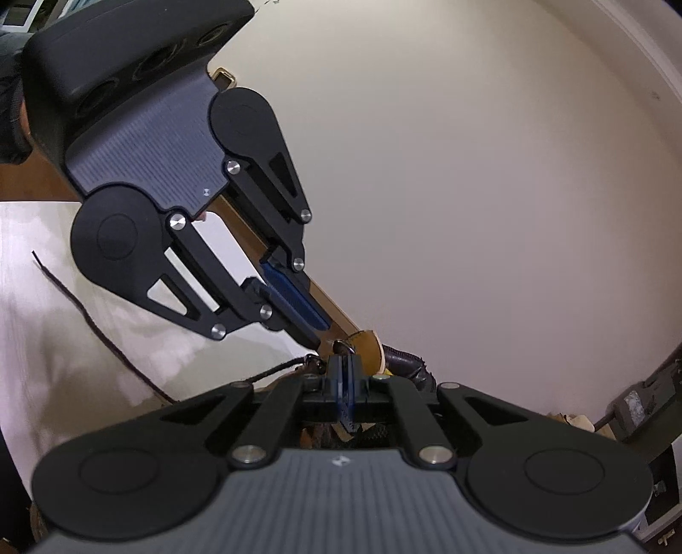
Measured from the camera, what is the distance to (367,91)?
158.4cm

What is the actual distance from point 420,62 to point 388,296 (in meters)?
1.437

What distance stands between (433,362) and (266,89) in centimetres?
210.6

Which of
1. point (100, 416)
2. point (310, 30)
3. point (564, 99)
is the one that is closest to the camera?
point (100, 416)

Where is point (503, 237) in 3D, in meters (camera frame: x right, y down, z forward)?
(0.851, -0.310, 1.586)

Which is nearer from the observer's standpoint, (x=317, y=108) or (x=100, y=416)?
(x=100, y=416)

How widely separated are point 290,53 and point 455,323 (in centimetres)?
205.1

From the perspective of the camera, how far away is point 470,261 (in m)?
1.683

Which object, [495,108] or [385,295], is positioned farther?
[385,295]

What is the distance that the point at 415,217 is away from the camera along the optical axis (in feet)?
5.656

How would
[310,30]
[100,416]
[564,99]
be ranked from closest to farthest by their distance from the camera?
[100,416]
[564,99]
[310,30]

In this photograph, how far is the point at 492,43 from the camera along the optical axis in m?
1.258

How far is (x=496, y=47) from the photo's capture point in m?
1.256

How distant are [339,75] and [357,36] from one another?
0.309 metres

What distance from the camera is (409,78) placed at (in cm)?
148.8

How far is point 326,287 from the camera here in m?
2.028

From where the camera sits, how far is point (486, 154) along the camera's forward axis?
4.889 ft

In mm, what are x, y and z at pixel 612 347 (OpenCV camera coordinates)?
(1655, 335, 1459)

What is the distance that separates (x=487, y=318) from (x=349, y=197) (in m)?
1.079

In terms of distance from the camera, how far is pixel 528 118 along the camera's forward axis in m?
1.341

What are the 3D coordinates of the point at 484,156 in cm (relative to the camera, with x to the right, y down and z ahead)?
(73.5, -74.8, 149.8)

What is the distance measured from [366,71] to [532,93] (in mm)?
978

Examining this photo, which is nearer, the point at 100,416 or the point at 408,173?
the point at 100,416
